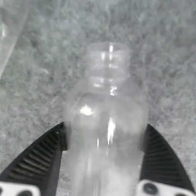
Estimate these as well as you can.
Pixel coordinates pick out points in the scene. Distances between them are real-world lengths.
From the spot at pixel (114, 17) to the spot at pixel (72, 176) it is 5 inches.
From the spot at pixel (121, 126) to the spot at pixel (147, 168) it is 2 inches.
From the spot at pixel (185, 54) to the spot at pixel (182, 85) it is 1 inch.
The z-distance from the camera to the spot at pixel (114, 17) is 5 inches.
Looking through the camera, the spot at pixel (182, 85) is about 5 inches away.
